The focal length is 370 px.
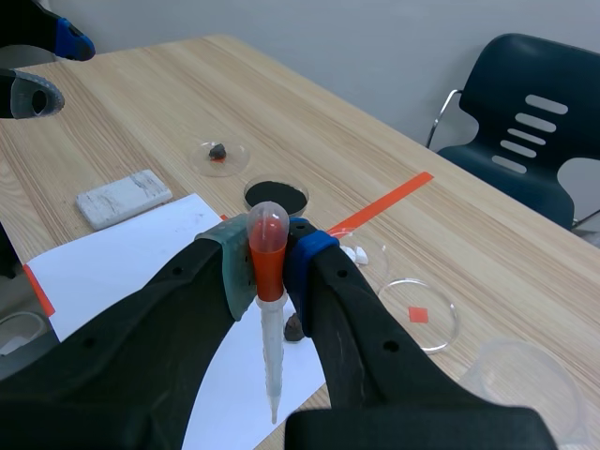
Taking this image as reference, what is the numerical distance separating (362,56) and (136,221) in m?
0.981

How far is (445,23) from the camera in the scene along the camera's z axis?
104.8 cm

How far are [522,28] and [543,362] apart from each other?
3.245 feet

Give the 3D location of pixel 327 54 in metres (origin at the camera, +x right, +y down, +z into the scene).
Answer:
(0.072, -0.552, 1.199)

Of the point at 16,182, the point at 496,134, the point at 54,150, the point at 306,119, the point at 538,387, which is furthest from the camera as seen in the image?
the point at 496,134

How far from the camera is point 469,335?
15.52 inches

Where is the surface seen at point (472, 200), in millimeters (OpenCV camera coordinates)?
(256, -35, 561)

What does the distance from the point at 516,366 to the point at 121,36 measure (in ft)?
4.655

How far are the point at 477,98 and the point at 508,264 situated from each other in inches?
30.23

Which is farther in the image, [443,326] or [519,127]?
[519,127]

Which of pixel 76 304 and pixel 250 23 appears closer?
pixel 76 304

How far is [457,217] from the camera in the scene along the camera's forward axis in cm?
52.8

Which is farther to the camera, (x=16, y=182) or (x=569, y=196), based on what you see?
(x=569, y=196)

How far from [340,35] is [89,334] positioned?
125.4 centimetres

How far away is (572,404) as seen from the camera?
353 mm

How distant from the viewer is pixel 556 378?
0.370 meters

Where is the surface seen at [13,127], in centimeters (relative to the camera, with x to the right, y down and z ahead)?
(-45.2, -14.9, 56.0)

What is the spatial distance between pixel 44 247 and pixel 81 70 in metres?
0.470

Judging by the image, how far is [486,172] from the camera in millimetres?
1149

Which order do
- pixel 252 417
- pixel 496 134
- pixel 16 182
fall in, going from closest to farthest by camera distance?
pixel 252 417 < pixel 16 182 < pixel 496 134

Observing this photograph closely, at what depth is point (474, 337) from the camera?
39.4 cm

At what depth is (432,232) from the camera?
19.73 inches

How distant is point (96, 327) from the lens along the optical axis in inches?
2.37
